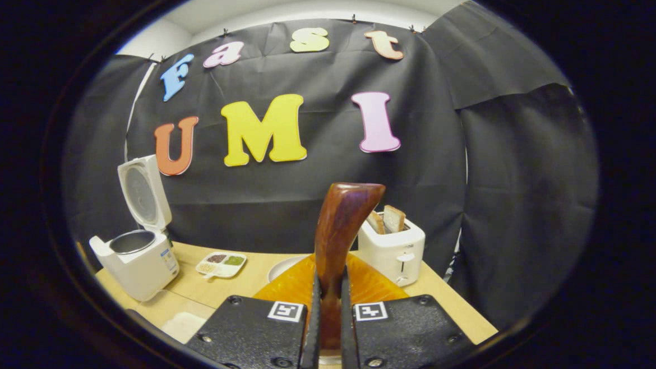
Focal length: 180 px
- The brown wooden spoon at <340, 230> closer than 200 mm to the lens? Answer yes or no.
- Yes.
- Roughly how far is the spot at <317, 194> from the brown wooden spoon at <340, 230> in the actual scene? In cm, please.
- 62.0 cm.
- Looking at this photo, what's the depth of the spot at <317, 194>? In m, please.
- 0.702 m.
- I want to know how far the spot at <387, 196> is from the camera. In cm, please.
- 72.7 cm.
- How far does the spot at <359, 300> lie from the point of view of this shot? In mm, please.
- 72 mm.
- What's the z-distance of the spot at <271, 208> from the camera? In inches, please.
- 27.3 in.
